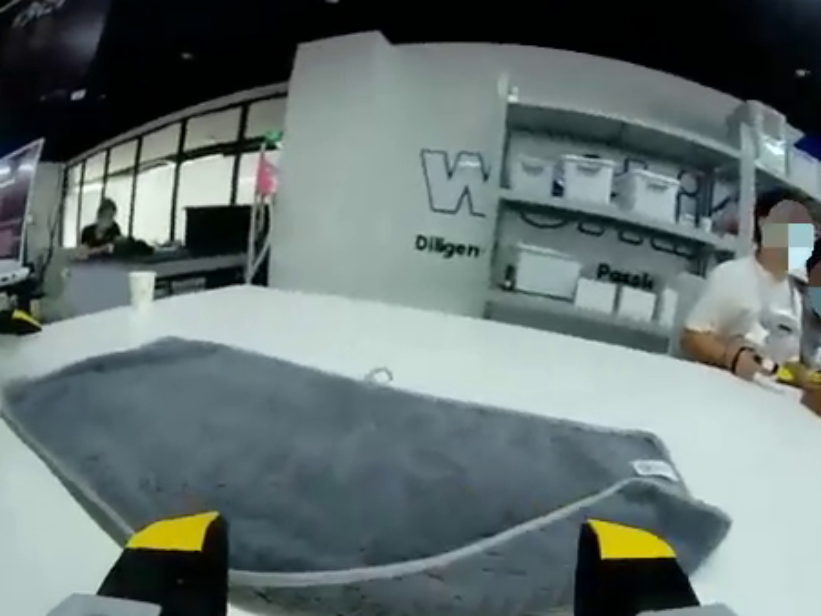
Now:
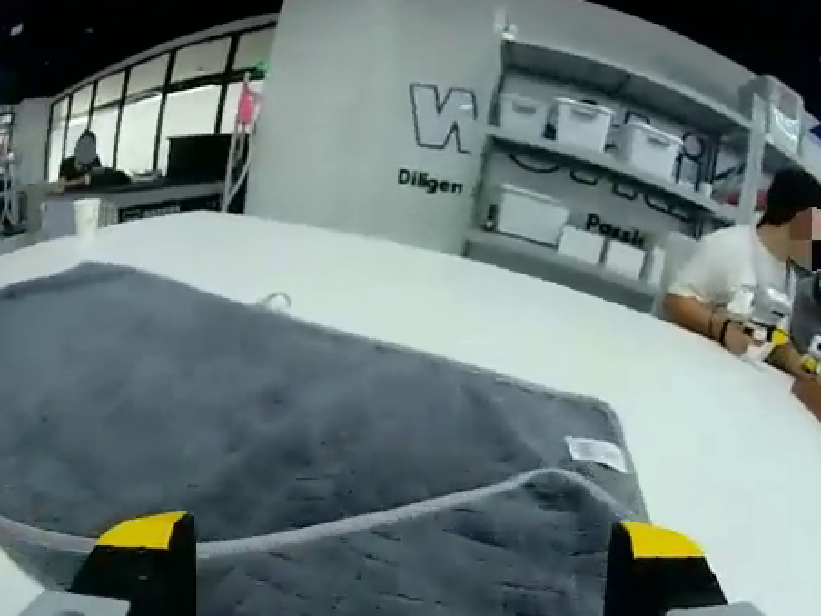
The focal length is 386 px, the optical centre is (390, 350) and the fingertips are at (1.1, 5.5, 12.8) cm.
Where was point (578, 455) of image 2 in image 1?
[642, 471]
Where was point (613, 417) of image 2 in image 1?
[660, 443]
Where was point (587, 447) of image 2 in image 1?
[647, 466]
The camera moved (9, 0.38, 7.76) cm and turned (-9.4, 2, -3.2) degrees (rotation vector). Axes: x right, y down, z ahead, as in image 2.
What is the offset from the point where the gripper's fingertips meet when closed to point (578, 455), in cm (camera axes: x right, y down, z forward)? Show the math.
Same point in image 1: (642, 471)
Lens distortion: too large to triangulate
Estimated depth ≈ 24.8 cm
Right of the camera ≈ 13.5 cm
Down from the camera ≈ 7.6 cm
Offset = (right, down, depth) − fingertips = (13.5, 7.6, 24.8) − (1.1, 5.5, 12.8) = (12.4, 2.1, 12.0) cm
Is that point where the fingertips would close? no
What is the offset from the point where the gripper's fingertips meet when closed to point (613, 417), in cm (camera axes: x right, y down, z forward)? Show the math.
Same point in image 1: (660, 443)
Lens distortion: too large to triangulate
Estimated depth ≈ 30.0 cm
Right of the camera ≈ 19.8 cm
Down from the camera ≈ 6.0 cm
Offset = (right, down, depth) − fingertips = (19.8, 6.0, 30.0) − (1.1, 5.5, 12.8) = (18.7, 0.5, 17.2) cm
Is that point where the fingertips would close? no
